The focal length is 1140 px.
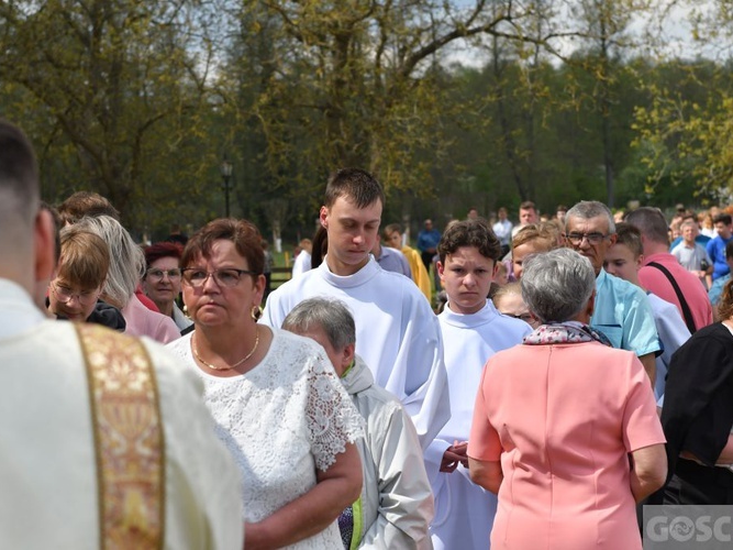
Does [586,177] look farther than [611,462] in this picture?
Yes

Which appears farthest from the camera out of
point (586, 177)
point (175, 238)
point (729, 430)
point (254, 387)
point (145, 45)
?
point (586, 177)

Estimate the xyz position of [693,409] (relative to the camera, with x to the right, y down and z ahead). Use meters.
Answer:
(1.33, 0.55, 4.64)

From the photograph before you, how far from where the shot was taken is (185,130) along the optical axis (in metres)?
22.4

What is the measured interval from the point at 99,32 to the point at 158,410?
20927 mm

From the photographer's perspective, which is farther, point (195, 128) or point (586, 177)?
point (586, 177)

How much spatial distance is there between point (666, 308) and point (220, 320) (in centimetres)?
335

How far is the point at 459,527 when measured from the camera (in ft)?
17.2

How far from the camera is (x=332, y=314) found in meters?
4.10

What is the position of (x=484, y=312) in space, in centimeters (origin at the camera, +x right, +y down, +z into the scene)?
(57, 18, 555)

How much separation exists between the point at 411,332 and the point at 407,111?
16.2 m

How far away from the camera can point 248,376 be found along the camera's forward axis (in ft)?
10.7

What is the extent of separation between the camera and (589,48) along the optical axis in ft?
72.9

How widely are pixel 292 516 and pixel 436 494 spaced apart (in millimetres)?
2242

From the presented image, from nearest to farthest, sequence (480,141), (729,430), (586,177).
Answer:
(729,430)
(480,141)
(586,177)

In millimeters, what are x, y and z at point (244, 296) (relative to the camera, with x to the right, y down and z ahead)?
(-366, 64, 3434)

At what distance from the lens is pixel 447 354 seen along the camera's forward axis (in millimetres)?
5495

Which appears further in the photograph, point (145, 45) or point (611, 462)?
point (145, 45)

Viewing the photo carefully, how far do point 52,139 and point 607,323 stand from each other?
18.9 meters

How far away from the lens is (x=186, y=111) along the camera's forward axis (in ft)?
73.5

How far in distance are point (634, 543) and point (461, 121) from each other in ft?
59.4

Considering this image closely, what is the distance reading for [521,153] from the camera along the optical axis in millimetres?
24648

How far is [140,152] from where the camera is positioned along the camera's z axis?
2371cm
